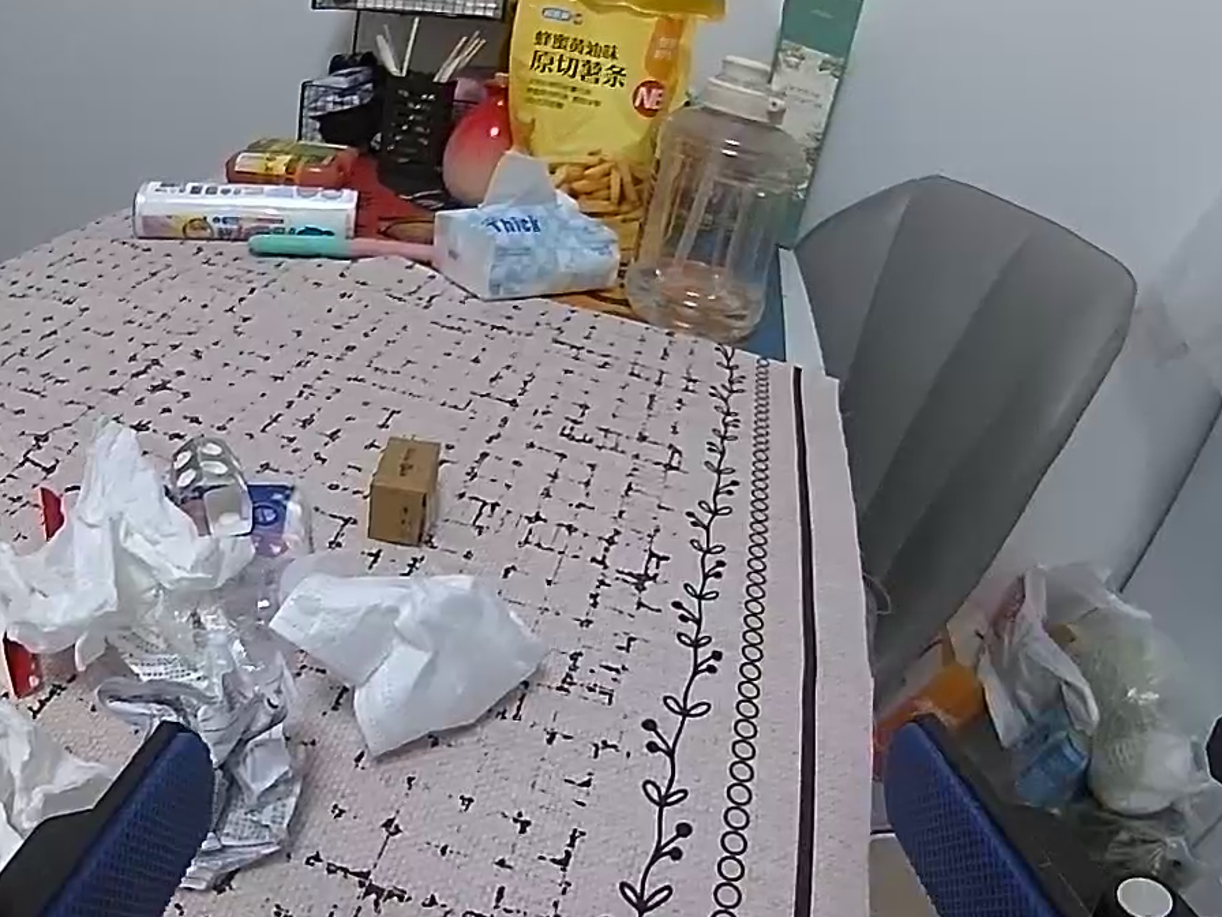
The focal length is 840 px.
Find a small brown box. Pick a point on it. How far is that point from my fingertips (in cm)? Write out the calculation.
Where the fingertips would meet: at (542, 711), depth ≈ 13.1 cm
Small brown box: at (405, 489), depth ≈ 37.6 cm
Forward = object depth − fingertip depth = 37.6 − 13.1 = 24.5 cm
Right of the fingertips ≈ -6.2 cm
Down from the fingertips ≈ -3.6 cm
Straight-line distance = √(forward² + right² + down²) = √(24.5² + (-6.2)² + (-3.6)²) = 25.5 cm
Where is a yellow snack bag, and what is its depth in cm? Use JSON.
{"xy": [602, 45], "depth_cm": 73.8}
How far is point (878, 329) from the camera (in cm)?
95.7
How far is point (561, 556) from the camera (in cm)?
41.1
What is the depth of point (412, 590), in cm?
27.8
